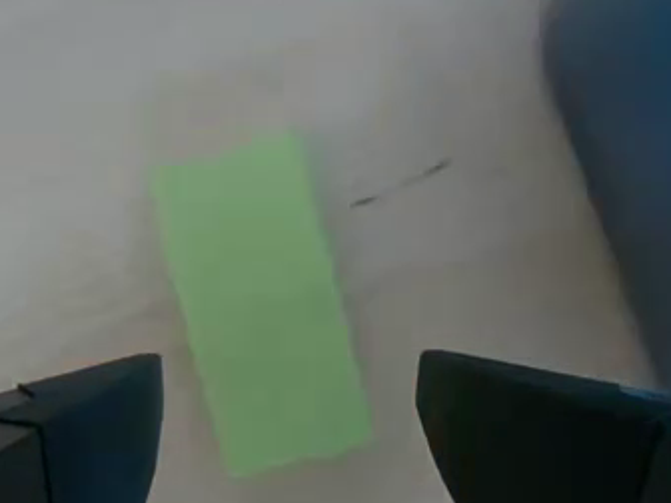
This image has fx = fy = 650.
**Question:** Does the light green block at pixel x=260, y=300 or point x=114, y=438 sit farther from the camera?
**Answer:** the light green block at pixel x=260, y=300

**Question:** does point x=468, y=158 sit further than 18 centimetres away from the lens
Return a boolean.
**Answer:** false

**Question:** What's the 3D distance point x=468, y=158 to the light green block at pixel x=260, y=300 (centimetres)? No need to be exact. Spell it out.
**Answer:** six centimetres

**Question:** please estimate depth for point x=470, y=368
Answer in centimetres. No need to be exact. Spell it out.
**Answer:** nine centimetres

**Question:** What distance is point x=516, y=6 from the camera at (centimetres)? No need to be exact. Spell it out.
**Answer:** fourteen centimetres

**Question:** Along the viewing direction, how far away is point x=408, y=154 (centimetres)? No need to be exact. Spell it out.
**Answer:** fourteen centimetres

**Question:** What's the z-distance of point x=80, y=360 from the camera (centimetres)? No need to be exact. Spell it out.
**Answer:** thirteen centimetres

